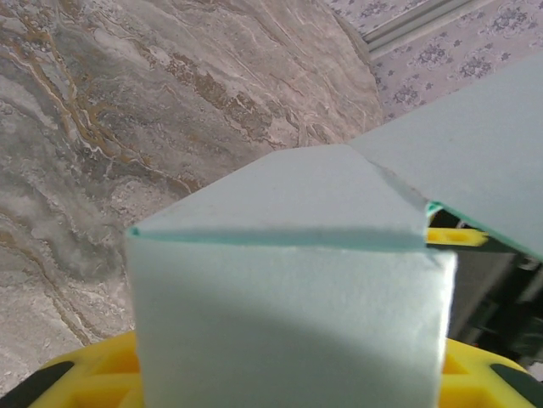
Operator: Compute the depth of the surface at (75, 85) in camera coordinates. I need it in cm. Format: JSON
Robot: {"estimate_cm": 19.6}
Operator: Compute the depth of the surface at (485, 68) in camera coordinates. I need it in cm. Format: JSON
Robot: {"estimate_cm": 59.8}
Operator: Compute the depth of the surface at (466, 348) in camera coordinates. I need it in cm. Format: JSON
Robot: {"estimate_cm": 6.8}
